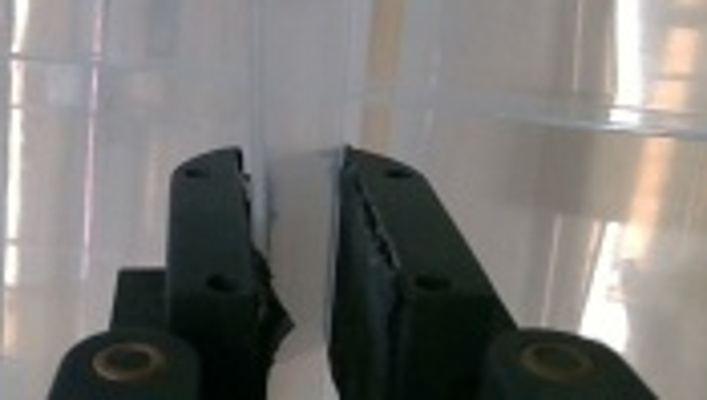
In the comparison between the point at <462, 329> and the point at <616, 260>, the closer to the camera is the point at <462, 329>.
The point at <414, 46> has a depth from the camera of 28.4 centimeters.
Comparing how far the point at <434, 357> and the point at <547, 268> are from the camera, the farther is the point at <547, 268>.
Relative to the camera, the point at <559, 127> sits at a depth of 27.5 centimeters.
